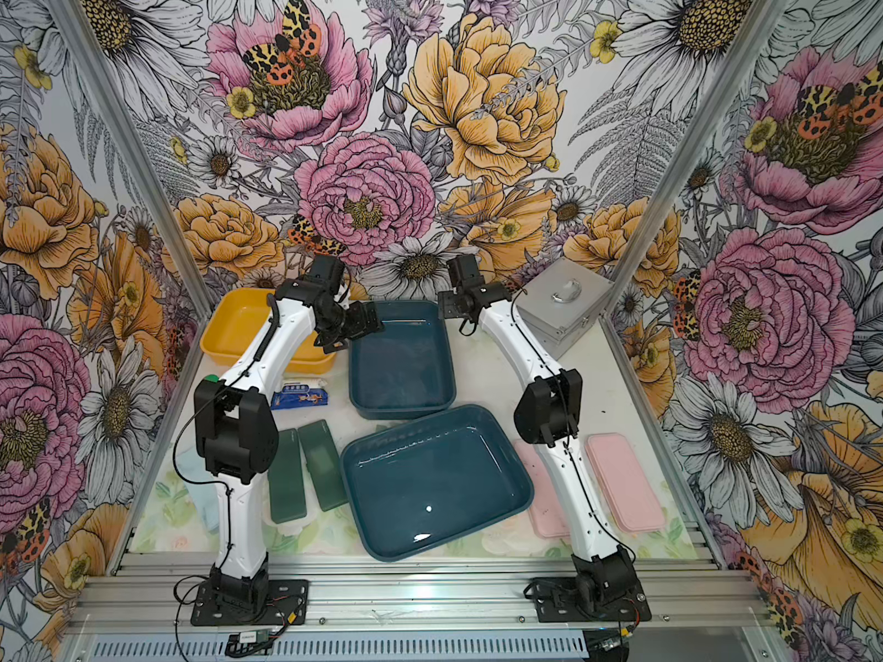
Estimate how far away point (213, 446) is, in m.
0.557
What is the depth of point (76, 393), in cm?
75.9
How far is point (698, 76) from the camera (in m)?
0.826
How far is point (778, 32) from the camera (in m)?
0.722
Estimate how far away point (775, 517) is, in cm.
73.4
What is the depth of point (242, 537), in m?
0.612
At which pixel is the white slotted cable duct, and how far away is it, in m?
(287, 647), 0.718 m
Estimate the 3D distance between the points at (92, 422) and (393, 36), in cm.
91.6
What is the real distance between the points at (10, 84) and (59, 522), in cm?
69.7
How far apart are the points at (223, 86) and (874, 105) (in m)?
1.044
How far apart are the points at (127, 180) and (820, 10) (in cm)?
127.6
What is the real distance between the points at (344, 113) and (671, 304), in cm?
86.7
